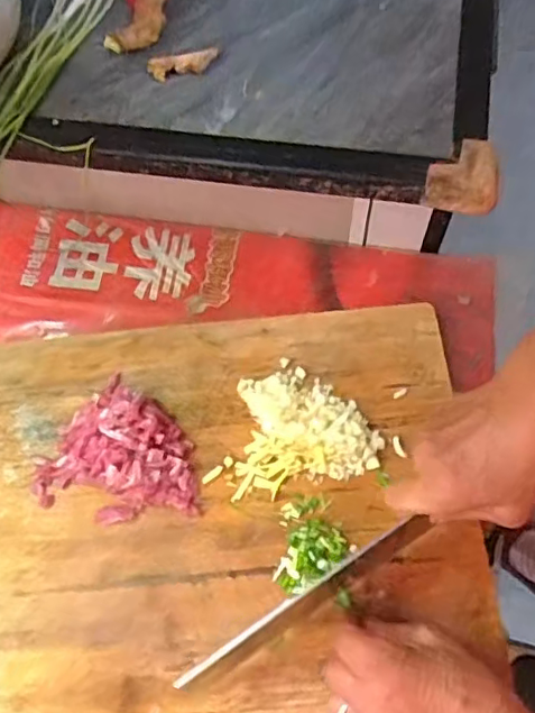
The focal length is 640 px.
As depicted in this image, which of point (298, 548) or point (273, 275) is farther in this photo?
point (273, 275)

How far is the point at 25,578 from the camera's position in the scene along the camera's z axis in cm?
48.5

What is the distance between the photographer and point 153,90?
1.614ft

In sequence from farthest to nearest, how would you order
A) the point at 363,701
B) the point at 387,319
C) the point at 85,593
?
the point at 387,319
the point at 85,593
the point at 363,701

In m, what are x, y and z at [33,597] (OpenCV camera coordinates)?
(-0.172, 0.177, 0.480)

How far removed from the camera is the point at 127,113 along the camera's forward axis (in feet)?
1.594

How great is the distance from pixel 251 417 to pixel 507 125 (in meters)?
1.518

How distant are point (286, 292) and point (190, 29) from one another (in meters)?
0.236

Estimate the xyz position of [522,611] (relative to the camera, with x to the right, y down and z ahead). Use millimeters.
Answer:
(417, 416, 1085)

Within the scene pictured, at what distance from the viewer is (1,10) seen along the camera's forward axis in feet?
1.520

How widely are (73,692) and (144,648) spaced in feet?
0.181

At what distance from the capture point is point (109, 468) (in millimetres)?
486

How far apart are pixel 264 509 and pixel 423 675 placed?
6.24 inches

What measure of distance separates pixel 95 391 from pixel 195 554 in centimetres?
15.4

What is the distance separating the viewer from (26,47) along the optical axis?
509 mm

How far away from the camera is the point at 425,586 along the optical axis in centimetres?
47.5

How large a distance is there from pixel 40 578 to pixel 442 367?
352 mm

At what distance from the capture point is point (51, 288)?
587mm

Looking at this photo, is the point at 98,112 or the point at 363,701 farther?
the point at 98,112

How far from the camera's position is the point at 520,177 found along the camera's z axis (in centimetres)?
181.9

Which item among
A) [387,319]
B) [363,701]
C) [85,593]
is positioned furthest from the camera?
[387,319]

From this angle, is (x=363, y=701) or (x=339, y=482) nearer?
(x=363, y=701)

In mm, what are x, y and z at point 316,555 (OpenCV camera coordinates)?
(36, 144, 478)
